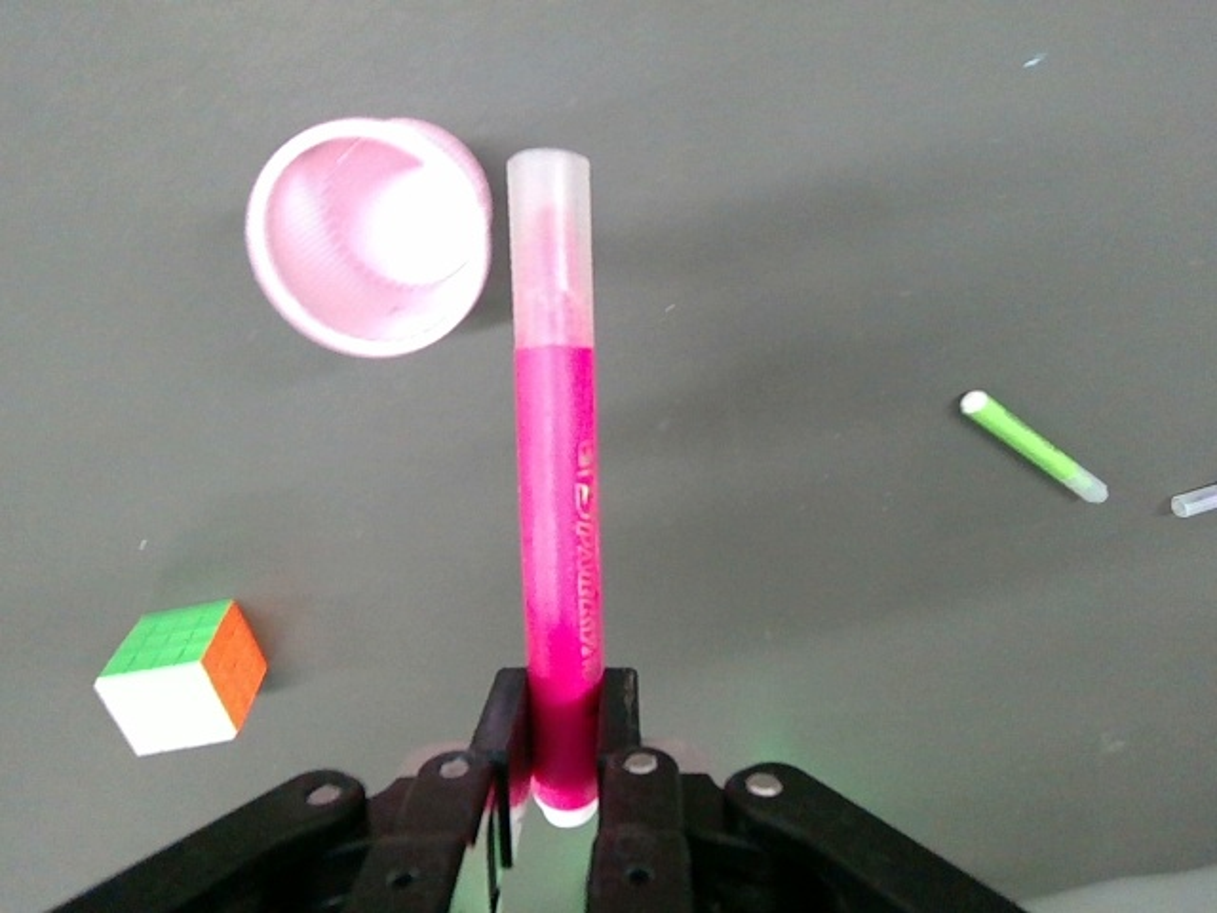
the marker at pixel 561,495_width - 0.016 m
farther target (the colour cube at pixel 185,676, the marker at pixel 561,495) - the colour cube
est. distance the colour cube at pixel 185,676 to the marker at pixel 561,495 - 0.386 m
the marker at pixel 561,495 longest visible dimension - 0.131 m
